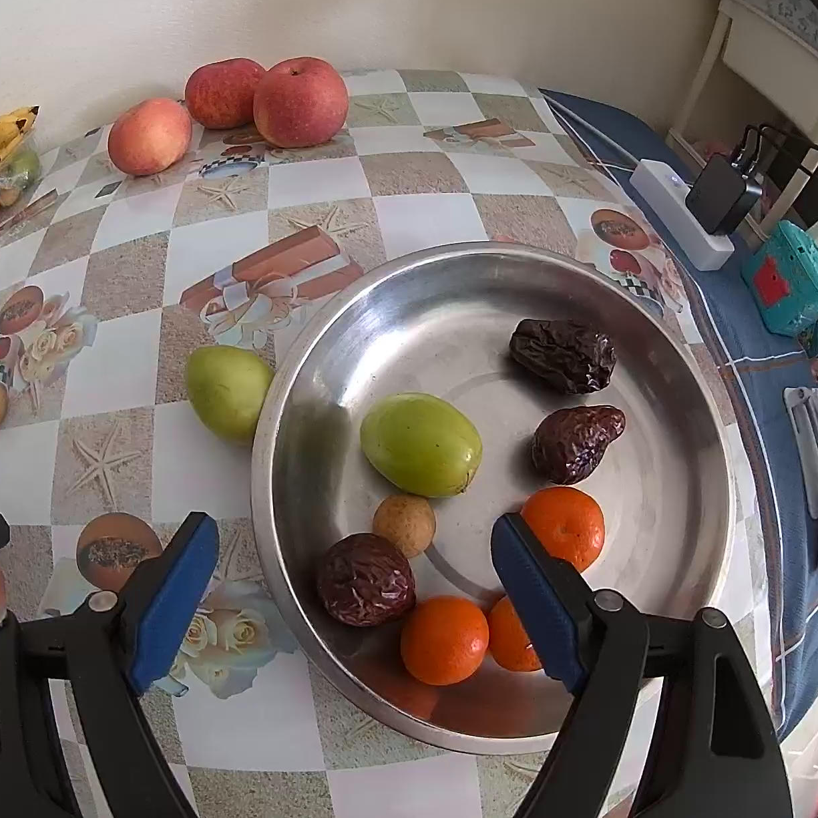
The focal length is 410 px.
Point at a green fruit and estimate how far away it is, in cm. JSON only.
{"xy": [228, 390], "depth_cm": 15.7}
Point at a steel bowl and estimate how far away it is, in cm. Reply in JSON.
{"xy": [682, 591], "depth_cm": 13.4}
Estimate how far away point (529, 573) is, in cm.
8.3
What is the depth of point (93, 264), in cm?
22.8
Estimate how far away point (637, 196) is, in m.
0.266
